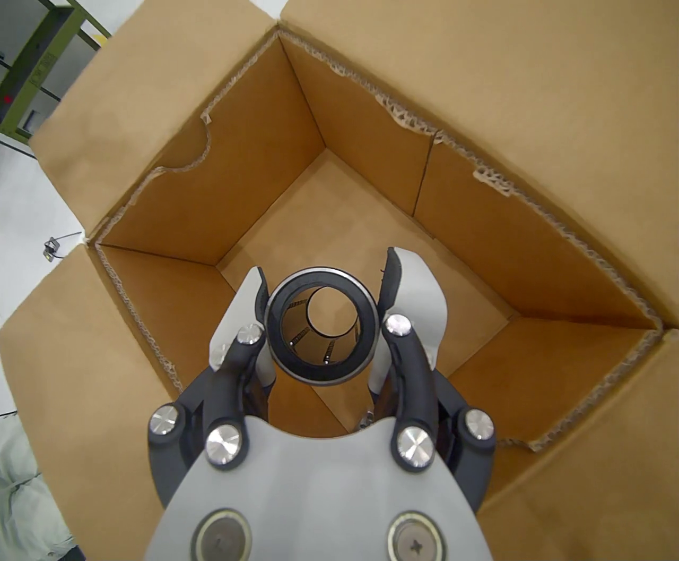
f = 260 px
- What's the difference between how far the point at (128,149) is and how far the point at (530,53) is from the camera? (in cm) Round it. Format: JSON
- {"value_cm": 8}
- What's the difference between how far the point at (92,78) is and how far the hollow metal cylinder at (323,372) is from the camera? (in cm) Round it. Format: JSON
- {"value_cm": 10}
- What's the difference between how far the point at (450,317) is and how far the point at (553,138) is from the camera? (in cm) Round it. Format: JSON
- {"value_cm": 15}
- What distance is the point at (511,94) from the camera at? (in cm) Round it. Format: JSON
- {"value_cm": 12}
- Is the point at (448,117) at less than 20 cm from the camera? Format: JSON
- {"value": true}
